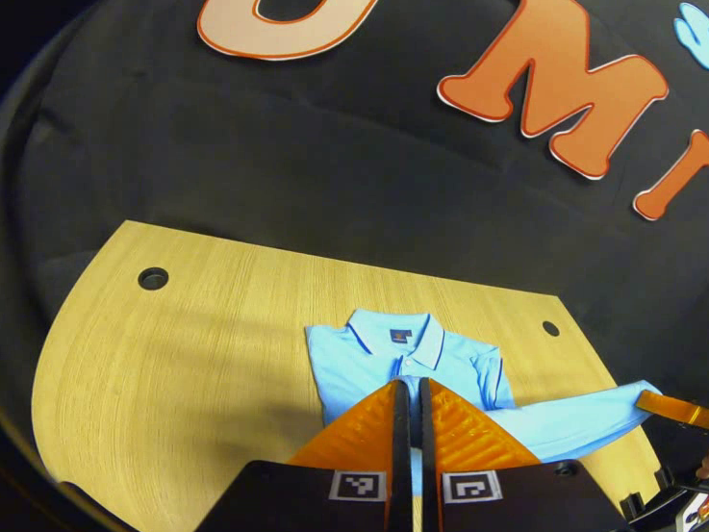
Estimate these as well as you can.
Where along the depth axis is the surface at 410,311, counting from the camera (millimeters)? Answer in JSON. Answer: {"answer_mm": 571}
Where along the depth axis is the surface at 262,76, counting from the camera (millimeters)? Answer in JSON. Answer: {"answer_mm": 344}
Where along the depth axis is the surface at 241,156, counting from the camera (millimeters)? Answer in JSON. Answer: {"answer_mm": 440}
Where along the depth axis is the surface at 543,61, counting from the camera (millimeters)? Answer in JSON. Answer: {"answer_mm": 289}
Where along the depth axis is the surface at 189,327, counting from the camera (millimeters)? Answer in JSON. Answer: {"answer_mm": 416}
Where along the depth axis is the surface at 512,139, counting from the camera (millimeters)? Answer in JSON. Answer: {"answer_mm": 396}
